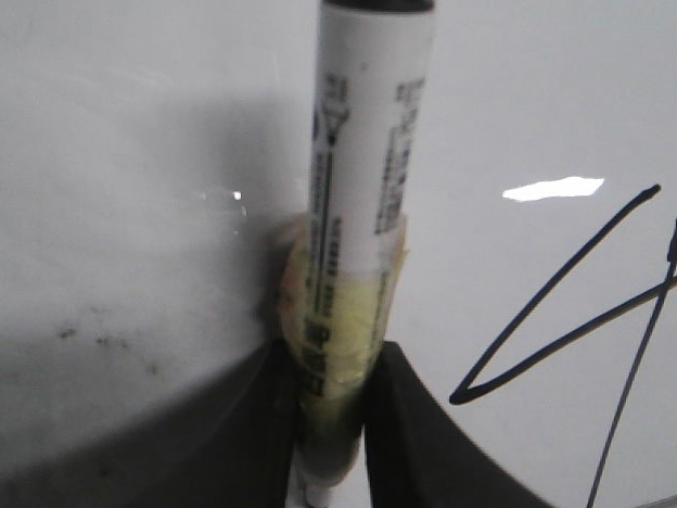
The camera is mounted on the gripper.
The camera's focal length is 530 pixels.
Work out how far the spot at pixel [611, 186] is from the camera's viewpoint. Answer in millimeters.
133
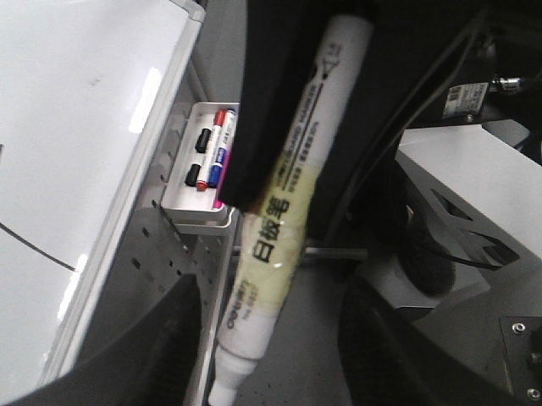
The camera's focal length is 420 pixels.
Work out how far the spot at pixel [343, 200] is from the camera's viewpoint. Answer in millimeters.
107
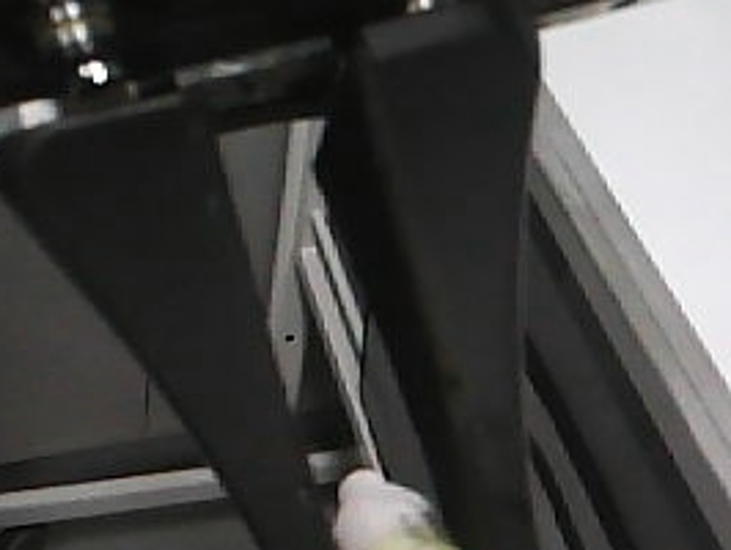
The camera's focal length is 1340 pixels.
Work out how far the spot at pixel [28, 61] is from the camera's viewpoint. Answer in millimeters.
148
